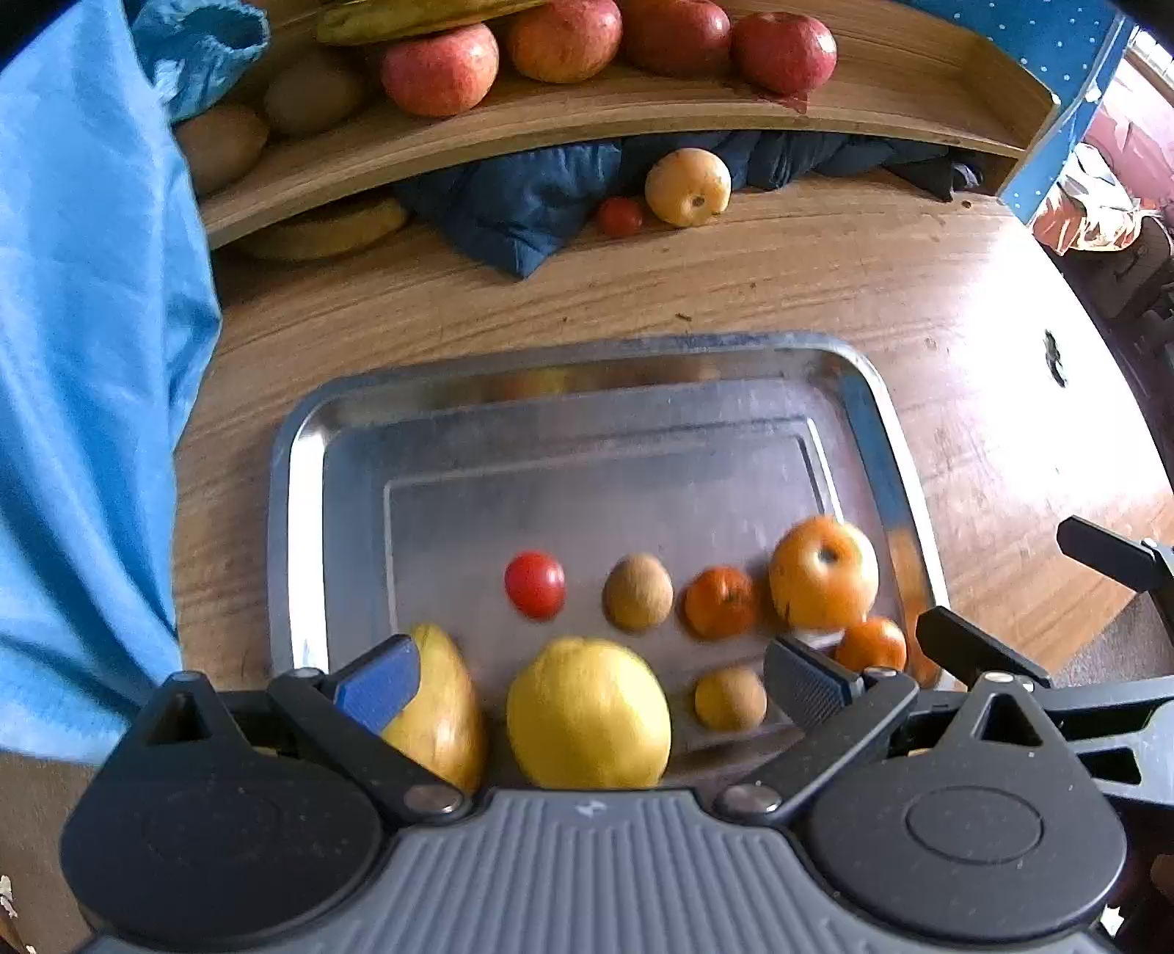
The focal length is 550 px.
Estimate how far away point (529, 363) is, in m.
0.240
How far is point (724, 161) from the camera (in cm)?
28.5
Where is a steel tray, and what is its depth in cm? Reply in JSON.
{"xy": [345, 441], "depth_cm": 23.8}
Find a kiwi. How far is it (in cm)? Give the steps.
Pixel: (637, 593)
Endpoints: (637, 554), (637, 633)
Apparent span = 633 − 554 = 79 px
Real span ≈ 3.1 cm
Depth = focal length × real span / apparent span = 550 × 3.1 / 79 = 21.6 cm
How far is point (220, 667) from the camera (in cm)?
20.3
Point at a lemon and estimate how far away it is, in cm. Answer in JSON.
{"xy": [589, 712], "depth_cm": 16.2}
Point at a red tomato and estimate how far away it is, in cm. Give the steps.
Pixel: (534, 584)
Endpoints: (534, 550), (534, 620)
Apparent span = 620 − 550 = 70 px
Real span ≈ 2.8 cm
Depth = focal length × real span / apparent span = 550 × 2.8 / 70 = 22.0 cm
